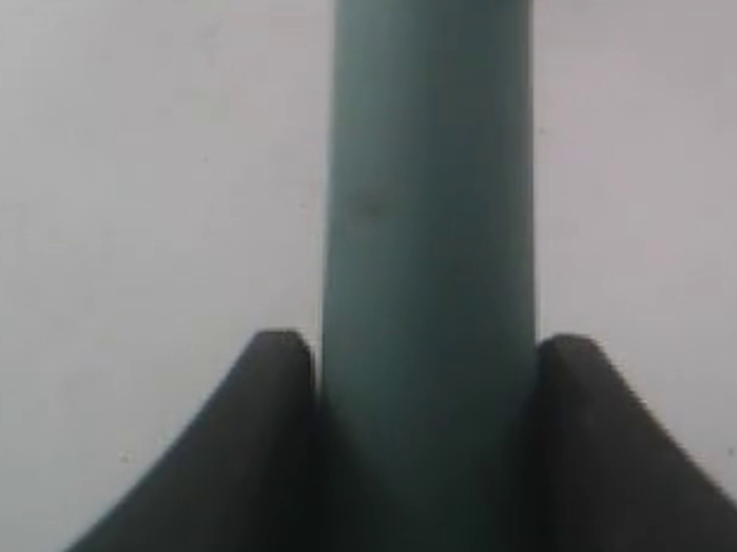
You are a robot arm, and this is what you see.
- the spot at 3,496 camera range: 354 mm
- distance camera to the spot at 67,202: 346 mm
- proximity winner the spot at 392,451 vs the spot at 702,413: the spot at 392,451
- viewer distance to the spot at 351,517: 105 mm
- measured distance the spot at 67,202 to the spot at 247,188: 54 mm
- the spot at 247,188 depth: 338 mm
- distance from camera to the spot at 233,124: 338 mm
